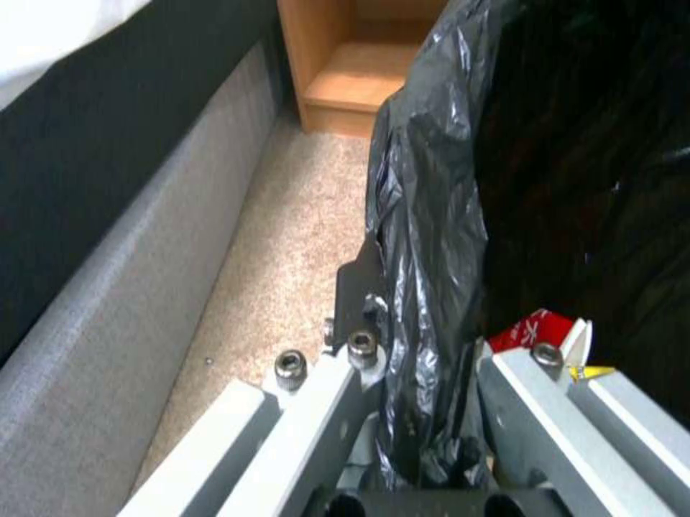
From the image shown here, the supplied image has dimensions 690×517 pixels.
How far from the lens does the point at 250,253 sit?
1.960 feet

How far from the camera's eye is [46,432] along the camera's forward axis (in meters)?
0.312

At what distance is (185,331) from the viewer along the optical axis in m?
0.498

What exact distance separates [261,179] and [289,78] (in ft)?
0.833

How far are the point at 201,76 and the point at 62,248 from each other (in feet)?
0.771

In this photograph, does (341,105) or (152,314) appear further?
(341,105)

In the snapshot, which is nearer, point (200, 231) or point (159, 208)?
point (159, 208)

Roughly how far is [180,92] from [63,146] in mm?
154

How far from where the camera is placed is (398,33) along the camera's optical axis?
31.60 inches

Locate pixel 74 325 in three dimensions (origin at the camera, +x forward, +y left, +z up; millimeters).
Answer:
(331, 259, -46)

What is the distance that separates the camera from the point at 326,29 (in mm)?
747

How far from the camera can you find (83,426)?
0.348m

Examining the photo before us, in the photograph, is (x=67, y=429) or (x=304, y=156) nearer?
(x=67, y=429)

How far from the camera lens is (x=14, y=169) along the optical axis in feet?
0.909

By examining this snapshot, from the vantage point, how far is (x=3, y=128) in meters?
0.265

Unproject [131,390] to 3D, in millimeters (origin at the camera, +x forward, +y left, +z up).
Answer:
(406, 249, -113)

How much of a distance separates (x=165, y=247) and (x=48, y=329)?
141 mm
